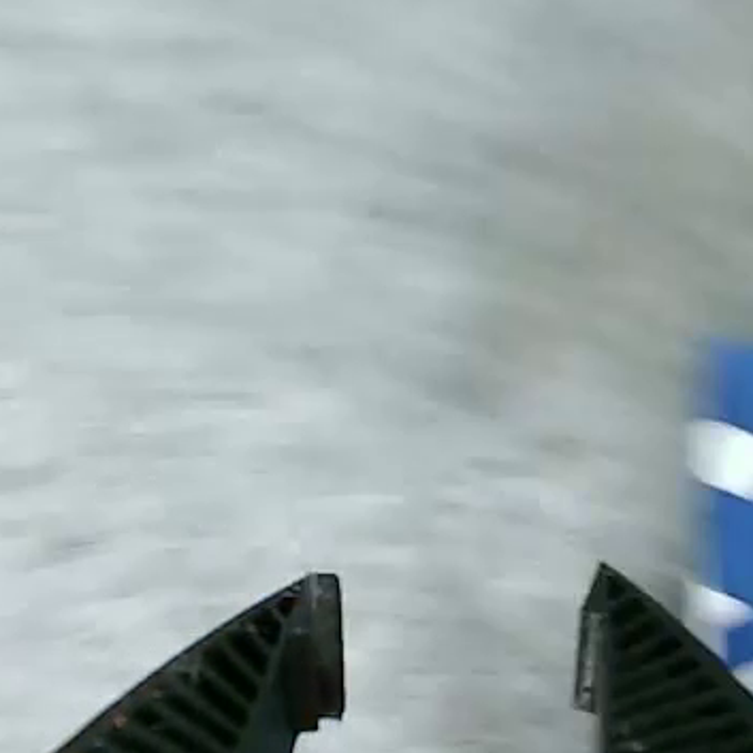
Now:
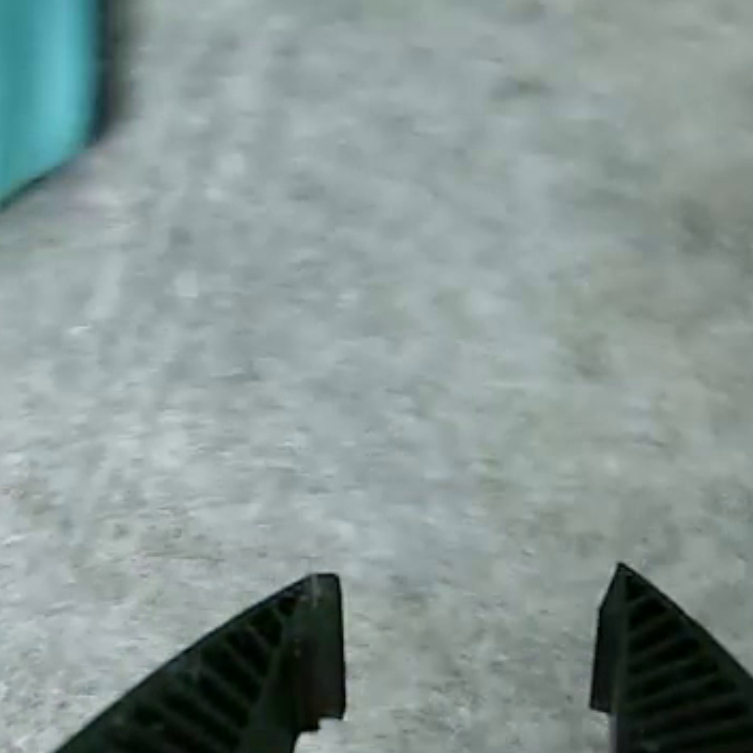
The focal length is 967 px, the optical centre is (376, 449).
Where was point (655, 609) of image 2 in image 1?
on the gripper
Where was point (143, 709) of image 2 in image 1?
on the gripper
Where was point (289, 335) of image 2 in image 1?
out of view
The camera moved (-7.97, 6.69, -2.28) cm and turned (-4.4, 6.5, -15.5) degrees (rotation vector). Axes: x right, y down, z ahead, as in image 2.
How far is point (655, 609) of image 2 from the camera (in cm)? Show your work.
Match in image 1: it moves with the camera, so can't triangulate
Estimated depth ≈ 12.0 cm
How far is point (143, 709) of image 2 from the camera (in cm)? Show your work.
Match in image 1: it moves with the camera, so can't triangulate
Estimated depth ≈ 10.3 cm
